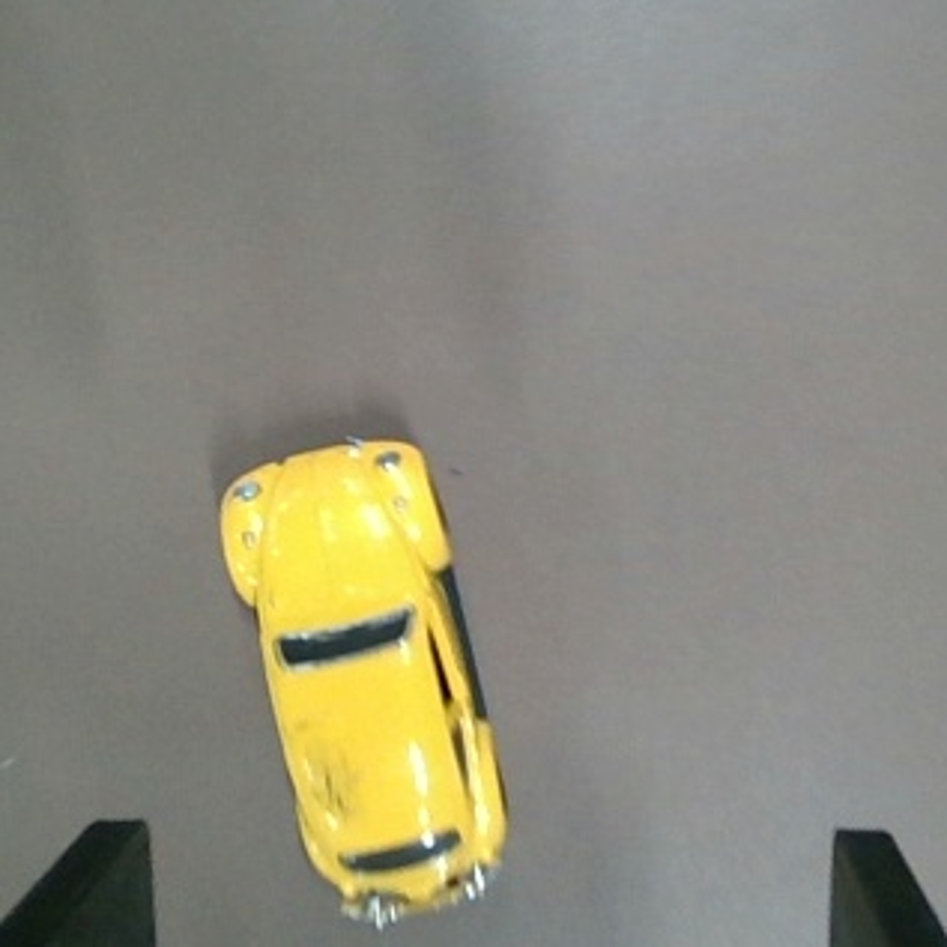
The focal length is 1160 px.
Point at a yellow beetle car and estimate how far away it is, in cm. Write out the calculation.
Position in the image: (336, 533)
Edge pixels: (310, 451), (435, 906)
Apparent size = √((435 - 310)² + (906 - 451)²) = 472 px
True size ≈ 10.3 cm
Depth = focal length × true size / apparent size = 1160 × 10.3 / 472 = 25.3 cm
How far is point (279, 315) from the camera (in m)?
0.262
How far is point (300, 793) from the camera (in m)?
0.239
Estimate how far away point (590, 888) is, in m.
0.283
